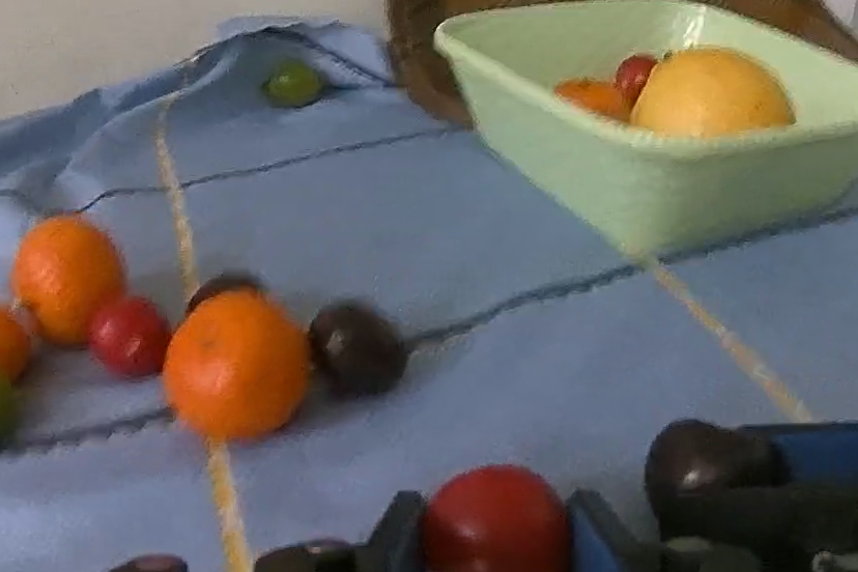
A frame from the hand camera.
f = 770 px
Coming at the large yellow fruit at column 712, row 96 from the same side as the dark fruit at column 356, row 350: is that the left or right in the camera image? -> left
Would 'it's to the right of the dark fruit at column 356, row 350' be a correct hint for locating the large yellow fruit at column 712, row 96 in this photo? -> yes
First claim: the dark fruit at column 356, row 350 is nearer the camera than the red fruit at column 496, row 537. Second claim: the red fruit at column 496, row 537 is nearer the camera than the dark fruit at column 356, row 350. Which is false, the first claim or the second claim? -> the first claim
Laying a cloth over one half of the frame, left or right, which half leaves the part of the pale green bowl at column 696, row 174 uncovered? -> left
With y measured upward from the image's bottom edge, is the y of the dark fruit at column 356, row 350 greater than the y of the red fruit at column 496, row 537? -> yes
